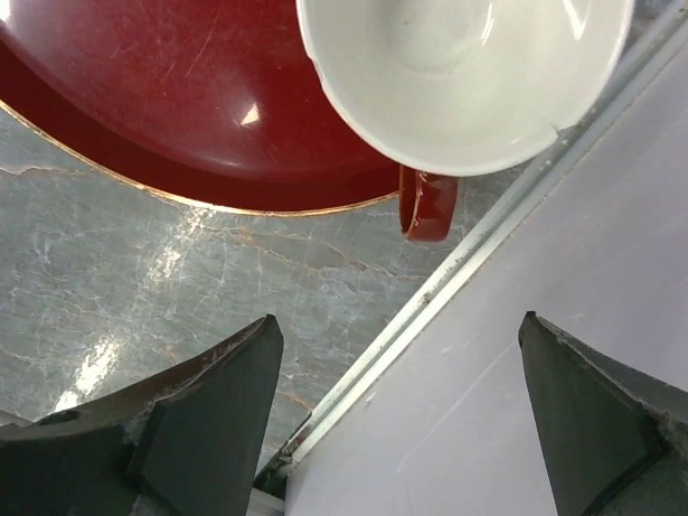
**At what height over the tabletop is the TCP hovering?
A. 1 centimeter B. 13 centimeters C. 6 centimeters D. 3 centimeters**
B

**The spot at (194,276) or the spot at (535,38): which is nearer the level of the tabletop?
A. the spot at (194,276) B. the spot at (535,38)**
A

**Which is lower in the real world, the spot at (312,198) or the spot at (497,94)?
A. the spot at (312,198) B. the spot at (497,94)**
A

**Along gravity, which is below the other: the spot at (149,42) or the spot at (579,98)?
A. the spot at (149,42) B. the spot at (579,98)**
A

